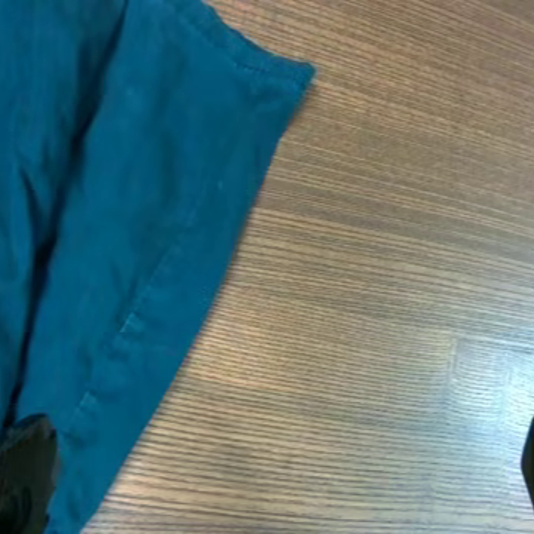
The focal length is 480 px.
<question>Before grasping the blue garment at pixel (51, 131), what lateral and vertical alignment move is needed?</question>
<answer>91mm to the left / 39mm up</answer>
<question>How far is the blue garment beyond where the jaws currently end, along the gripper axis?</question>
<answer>Roughly 112mm</answer>
